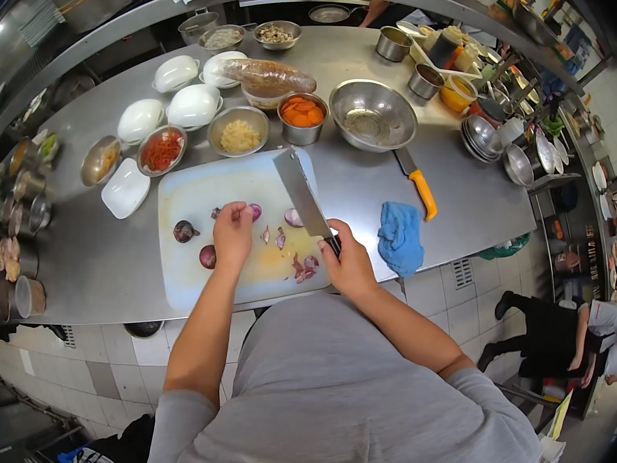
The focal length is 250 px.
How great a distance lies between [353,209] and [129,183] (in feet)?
2.011

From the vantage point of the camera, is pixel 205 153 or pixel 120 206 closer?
pixel 120 206

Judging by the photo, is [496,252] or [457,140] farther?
[496,252]

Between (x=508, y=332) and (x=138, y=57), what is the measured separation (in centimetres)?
402.0

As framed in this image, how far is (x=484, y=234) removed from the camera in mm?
630

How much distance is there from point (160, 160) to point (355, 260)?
55.3 centimetres

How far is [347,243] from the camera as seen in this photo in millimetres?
405

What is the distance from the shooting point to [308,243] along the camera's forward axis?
0.533 meters

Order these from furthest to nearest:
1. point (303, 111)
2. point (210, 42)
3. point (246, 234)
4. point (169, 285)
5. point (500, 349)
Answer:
point (500, 349)
point (210, 42)
point (303, 111)
point (169, 285)
point (246, 234)

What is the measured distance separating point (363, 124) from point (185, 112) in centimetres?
49.9

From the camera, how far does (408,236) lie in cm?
55.6

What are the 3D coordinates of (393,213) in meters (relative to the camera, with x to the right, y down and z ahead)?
(0.213, -0.046, 0.586)

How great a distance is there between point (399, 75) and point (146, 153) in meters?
1.007

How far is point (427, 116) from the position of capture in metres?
0.724

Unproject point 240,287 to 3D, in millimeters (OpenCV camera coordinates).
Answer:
(-150, 124, 517)

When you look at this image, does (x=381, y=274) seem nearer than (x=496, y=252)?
Yes

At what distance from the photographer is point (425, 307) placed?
144.6cm

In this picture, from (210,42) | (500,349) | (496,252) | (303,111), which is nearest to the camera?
(303,111)

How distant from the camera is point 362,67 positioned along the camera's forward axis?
72.7 centimetres

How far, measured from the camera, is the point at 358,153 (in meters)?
0.663

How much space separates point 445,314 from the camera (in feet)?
4.757

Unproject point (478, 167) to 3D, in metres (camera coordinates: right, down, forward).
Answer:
(0.580, -0.220, 0.668)

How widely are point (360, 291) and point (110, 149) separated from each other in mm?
746
